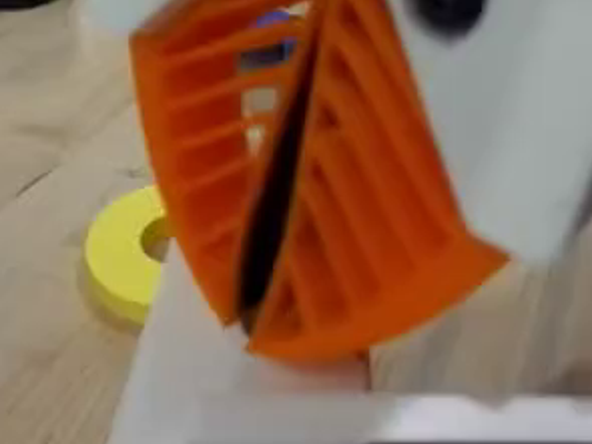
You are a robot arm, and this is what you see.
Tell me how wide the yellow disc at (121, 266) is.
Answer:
3 cm
